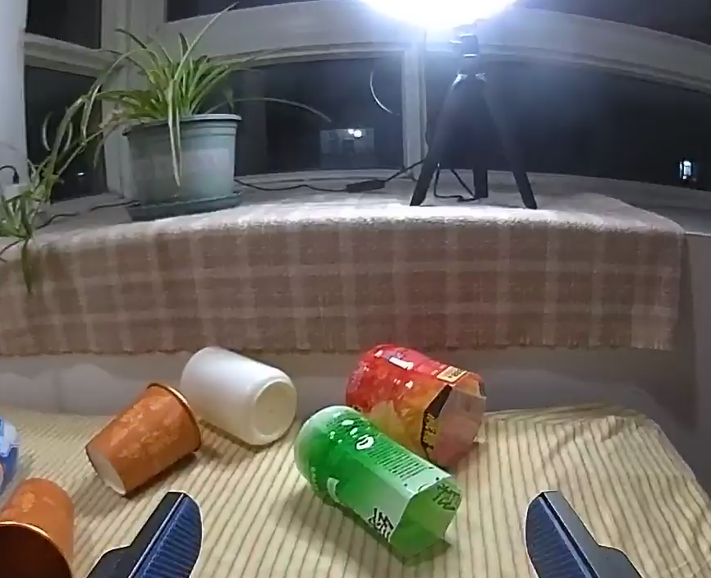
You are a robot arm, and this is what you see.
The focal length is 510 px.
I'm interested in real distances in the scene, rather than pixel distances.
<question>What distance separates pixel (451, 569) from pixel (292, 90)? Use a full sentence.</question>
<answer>The vector from pixel (451, 569) to pixel (292, 90) has a length of 45.4 in.</answer>
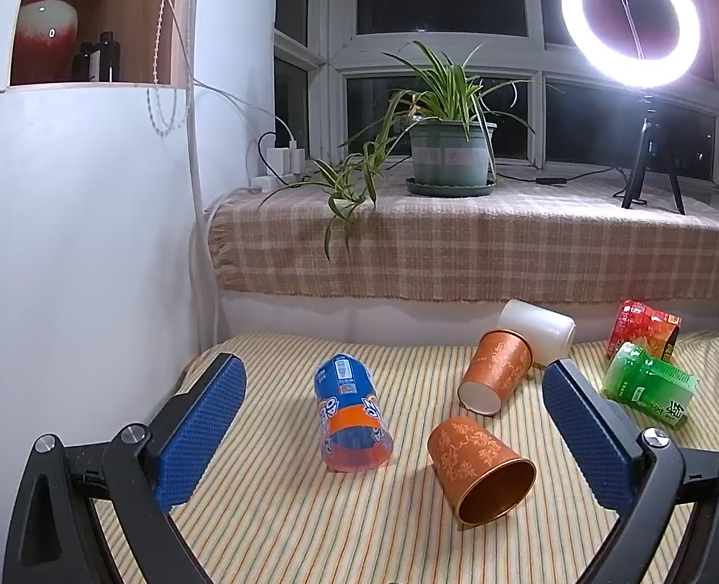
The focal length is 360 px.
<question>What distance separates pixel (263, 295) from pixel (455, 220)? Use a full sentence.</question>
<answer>The vector from pixel (263, 295) to pixel (455, 220) has a length of 12.3 in.</answer>
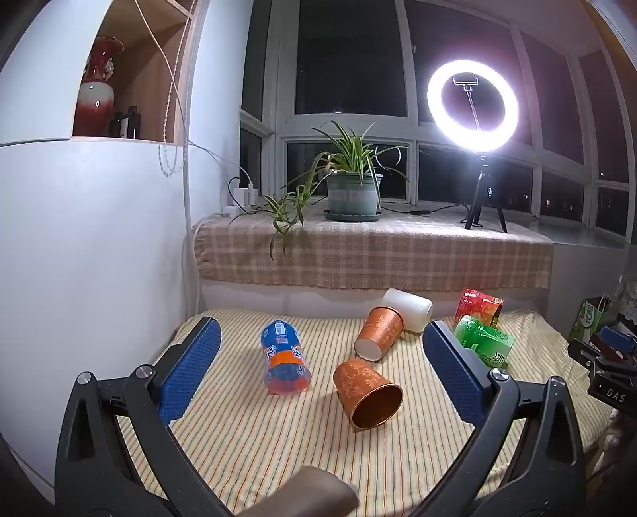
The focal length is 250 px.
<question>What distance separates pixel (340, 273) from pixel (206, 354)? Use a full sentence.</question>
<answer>The vector from pixel (340, 273) to pixel (206, 354) has a length of 17.1 in.</answer>
